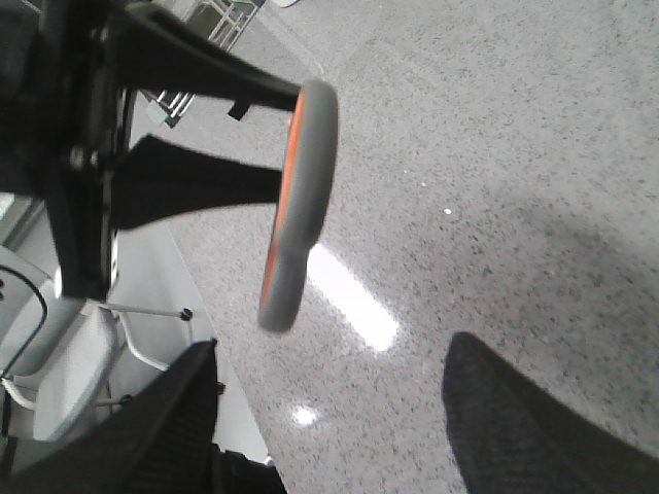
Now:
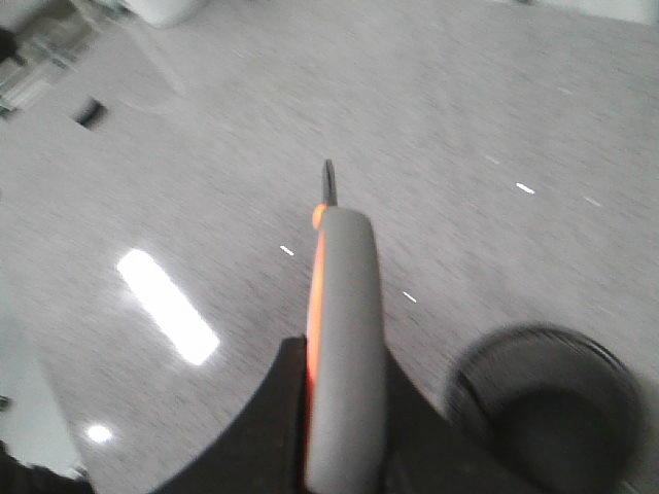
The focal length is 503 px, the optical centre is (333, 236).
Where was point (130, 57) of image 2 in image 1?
[267, 41]
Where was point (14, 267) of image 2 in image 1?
[194, 260]
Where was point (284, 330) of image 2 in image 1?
[455, 303]
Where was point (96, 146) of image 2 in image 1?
[247, 135]
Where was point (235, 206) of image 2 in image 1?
[385, 171]
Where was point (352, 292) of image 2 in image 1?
moved
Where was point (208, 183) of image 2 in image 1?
[355, 152]
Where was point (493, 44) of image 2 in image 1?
out of view
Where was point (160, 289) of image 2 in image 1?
[320, 269]
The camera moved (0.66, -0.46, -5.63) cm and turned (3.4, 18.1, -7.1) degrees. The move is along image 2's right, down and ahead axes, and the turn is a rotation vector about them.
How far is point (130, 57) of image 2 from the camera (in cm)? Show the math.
In image 1: (267, 41)
Lens distortion: small
Corrected for the turn = (267, 41) rotated by (-3.4, -18.1, 7.1) degrees = (122, 42)
Parallax in y = 42 - 57 = -15 px
Pixels from centre = 42 - 236 = -194 px
Depth = (focal length * move down - pixels from centre * move ahead) / parallax = (503 * (-0.46) - (-194) * (-5.63)) / (-15) = (-231.38 - 1092.22) / (-15) = -1323.6 / (-15) = 88.2 cm
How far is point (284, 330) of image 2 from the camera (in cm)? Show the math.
In image 1: (455, 303)
Lens distortion: small
Corrected for the turn = (455, 303) rotated by (-3.4, -18.1, 7.1) degrees = (284, 337)
Parallax in y = 337 - 330 = 7 px, too small to triangulate
Estimated depth ≈ 44.0 cm
